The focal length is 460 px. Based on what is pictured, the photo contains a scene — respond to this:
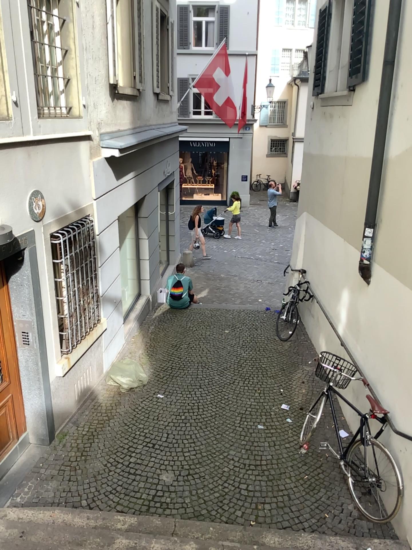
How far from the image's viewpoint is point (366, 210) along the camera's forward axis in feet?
15.1

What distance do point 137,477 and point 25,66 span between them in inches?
149

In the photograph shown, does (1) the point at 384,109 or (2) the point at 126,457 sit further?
(2) the point at 126,457

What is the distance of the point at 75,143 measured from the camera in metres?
4.69

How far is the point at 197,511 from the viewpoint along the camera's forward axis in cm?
389

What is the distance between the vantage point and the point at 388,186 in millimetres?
4375

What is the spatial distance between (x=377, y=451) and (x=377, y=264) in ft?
5.80

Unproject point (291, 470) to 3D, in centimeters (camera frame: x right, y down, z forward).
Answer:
(86, 199, 451)

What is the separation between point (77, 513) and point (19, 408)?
1.25 metres

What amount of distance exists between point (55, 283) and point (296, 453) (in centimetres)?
304

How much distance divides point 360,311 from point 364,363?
0.54 m

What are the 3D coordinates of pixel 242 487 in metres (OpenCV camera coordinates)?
(0.35, 2.04, 4.25)

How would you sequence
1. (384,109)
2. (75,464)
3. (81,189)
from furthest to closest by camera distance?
1. (81,189)
2. (75,464)
3. (384,109)

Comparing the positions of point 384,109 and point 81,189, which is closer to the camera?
point 384,109

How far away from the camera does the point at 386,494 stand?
3955 mm

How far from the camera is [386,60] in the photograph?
4.20 metres

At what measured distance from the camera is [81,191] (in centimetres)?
495

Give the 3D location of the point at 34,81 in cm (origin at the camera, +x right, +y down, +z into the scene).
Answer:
(-168, -184, 447)

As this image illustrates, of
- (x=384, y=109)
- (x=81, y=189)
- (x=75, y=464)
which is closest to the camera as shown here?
(x=384, y=109)

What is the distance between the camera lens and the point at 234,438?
16.4 feet

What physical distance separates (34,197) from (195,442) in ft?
9.84

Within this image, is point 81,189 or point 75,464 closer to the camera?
point 75,464

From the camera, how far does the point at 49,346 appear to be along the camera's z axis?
178 inches
